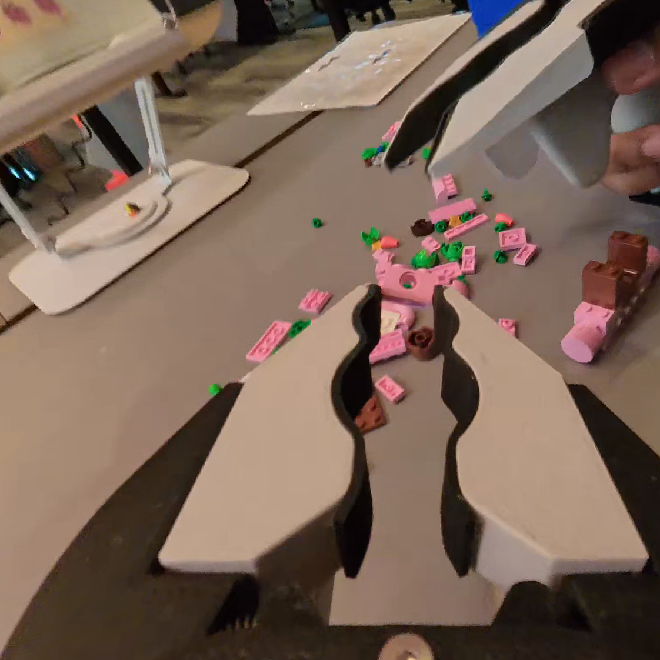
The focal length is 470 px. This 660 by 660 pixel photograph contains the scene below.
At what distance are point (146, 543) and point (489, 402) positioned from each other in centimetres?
6.0

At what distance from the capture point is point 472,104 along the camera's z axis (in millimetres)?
158

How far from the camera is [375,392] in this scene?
9.65 inches

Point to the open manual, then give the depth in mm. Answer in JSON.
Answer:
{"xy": [3, 9], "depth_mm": 371}

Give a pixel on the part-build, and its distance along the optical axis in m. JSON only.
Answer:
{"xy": [614, 296], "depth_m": 0.192}

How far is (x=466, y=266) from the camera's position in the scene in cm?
28.2

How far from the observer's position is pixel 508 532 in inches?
2.49

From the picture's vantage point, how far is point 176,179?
1.900 ft

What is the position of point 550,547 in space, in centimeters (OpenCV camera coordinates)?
(3.1, 3.0, 6.0)

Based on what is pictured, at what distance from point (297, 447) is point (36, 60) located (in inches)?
16.03

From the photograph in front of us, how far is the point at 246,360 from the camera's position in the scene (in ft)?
1.01

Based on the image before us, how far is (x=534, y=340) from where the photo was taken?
0.23 metres

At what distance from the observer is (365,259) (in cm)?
33.7

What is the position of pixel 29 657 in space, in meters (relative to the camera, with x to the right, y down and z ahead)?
(-0.033, 0.037, 0.060)
